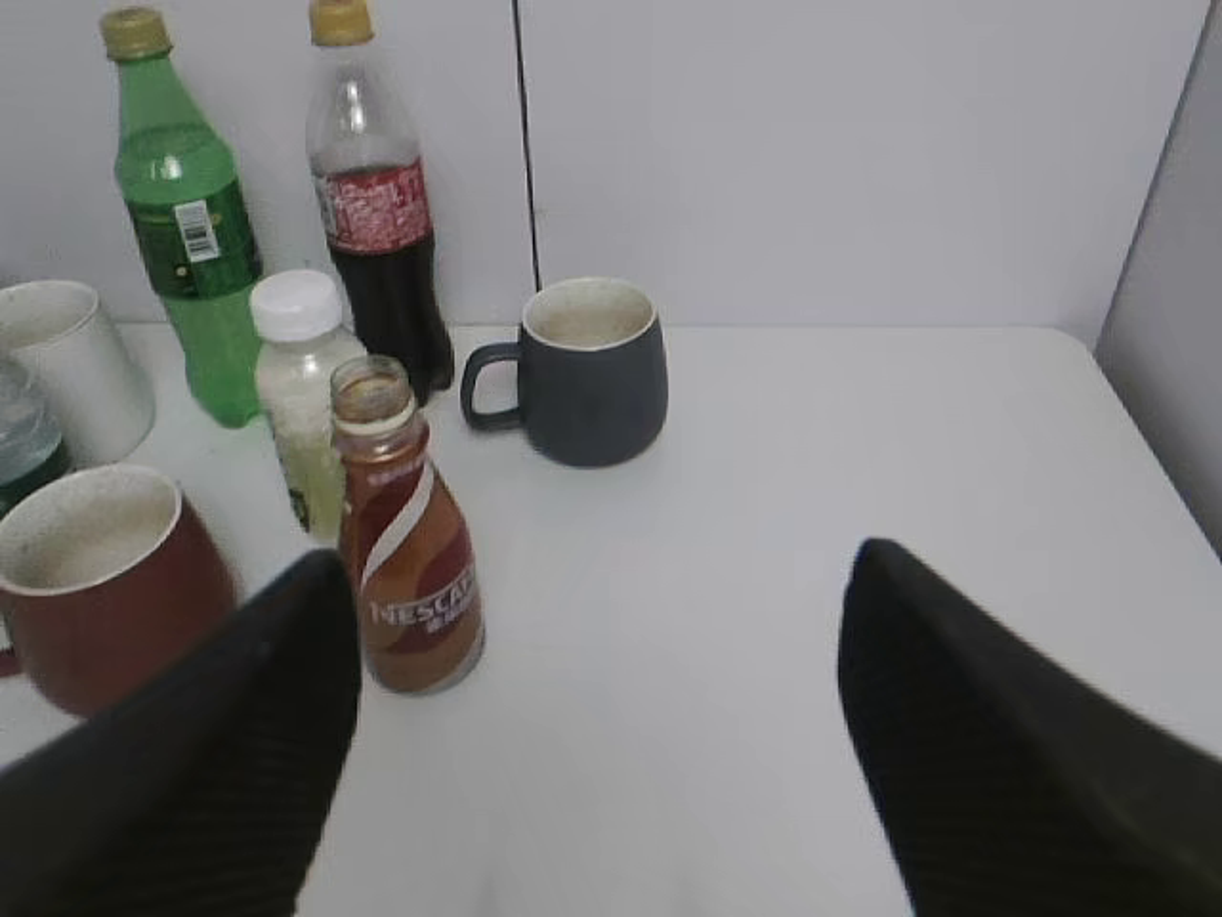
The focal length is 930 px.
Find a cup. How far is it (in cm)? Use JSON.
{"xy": [587, 352], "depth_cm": 48.7}
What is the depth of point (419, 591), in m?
0.379
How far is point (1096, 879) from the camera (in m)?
0.065
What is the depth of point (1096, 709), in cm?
8.1
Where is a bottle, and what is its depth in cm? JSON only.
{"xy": [176, 172], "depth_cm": 48.7}
